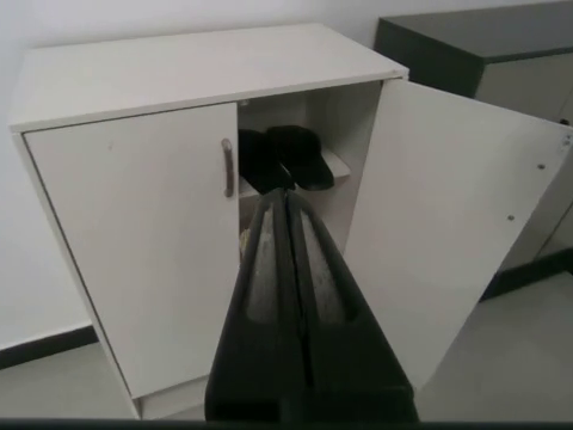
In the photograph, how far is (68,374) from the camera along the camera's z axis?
95.0cm

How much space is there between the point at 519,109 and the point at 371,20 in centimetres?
32.7

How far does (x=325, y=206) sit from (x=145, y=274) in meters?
0.421

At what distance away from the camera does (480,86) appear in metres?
0.648

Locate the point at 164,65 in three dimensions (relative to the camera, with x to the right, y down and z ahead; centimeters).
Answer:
(-16.7, -20.4, 52.2)

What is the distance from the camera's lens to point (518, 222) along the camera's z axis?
551 millimetres

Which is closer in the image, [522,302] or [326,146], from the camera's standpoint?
[326,146]

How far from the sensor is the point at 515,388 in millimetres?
1066

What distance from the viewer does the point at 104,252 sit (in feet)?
1.689

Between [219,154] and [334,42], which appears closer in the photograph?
[219,154]

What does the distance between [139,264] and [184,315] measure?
166mm

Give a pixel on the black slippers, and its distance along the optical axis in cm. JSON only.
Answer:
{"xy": [288, 155], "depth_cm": 74.3}

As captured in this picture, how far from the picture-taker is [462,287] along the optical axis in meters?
0.659

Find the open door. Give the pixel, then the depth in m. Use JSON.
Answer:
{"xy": [450, 221], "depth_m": 0.617}

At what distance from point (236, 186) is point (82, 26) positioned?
358mm

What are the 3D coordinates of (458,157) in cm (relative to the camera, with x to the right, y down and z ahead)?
(23.6, -8.0, 56.2)

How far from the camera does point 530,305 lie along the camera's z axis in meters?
1.269

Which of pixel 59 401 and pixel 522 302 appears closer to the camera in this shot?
pixel 59 401

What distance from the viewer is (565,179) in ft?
3.254
